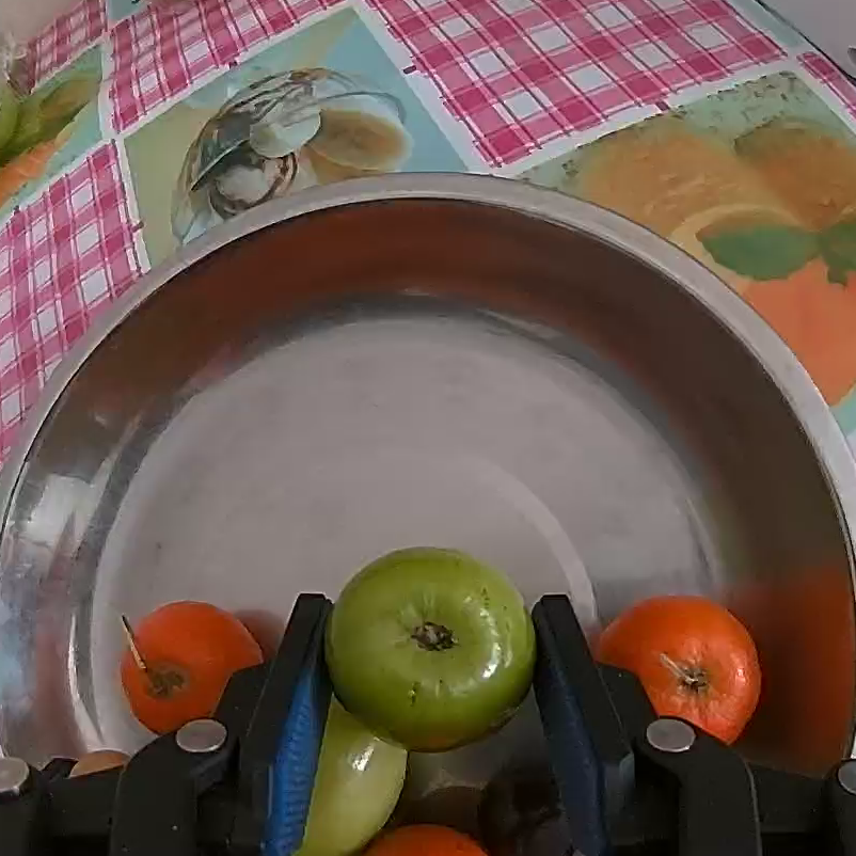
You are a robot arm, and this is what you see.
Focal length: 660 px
Look at the steel bowl at (496,369). Is the green apple-shaped fruit at (431,638) closer to the camera than that, or farther? closer
In this photo, which way must the steel bowl at (496,369) travel vertically to reach the green apple-shaped fruit at (431,638): up or down? down
Fingers open to 5 cm. Is the green apple-shaped fruit at (431,638) too wide for them? Write 1 for yes and 0 for no. 0
